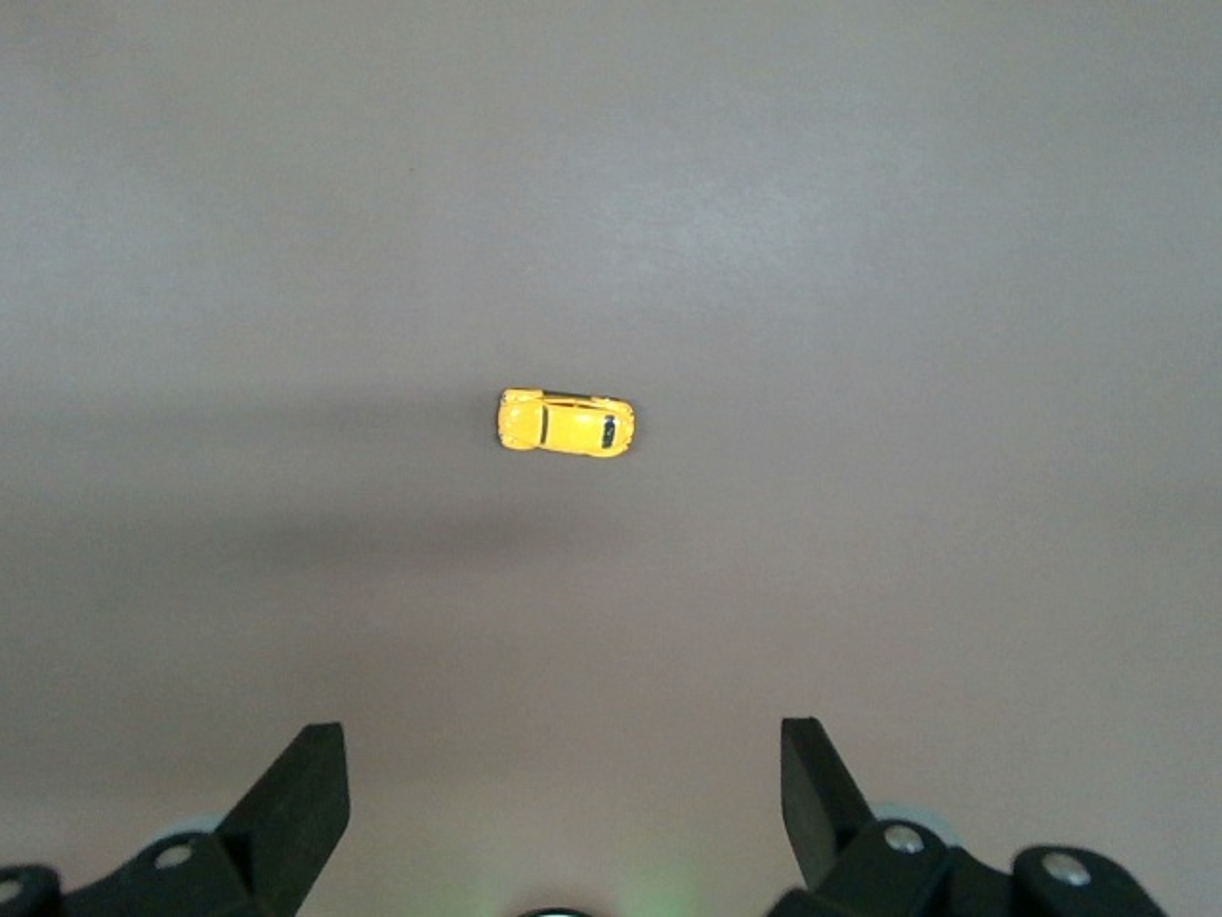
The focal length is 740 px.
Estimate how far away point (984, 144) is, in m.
0.567
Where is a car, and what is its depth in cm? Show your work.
Position in the image: (558, 421)
Opposite edges: (500, 417), (635, 429)
Apparent size = √((635 - 500)² + (429 - 417)²) = 136 px
True size ≈ 10.6 cm
Depth = focal length × true size / apparent size = 740 × 10.6 / 136 = 57.7 cm
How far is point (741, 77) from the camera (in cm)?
55.2
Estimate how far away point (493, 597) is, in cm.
63.4
